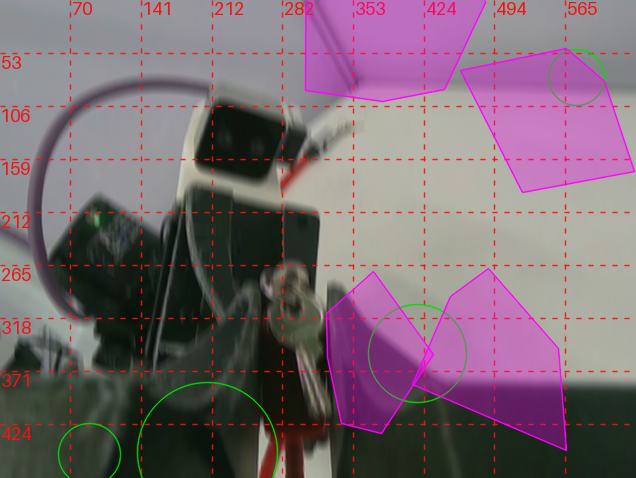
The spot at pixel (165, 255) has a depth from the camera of 228mm.
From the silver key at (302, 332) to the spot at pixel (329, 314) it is 9mm.
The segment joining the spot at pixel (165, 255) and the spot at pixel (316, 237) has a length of 76mm.
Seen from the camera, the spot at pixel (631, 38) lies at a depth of 510mm.
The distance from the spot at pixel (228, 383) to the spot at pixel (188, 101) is 871mm.
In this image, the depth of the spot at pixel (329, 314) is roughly 122mm.
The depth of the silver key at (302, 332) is 121mm.
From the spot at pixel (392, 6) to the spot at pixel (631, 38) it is 370mm.
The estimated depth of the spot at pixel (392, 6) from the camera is 761mm.
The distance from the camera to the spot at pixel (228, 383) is 71mm.
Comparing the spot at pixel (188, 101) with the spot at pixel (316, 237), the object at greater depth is the spot at pixel (188, 101).
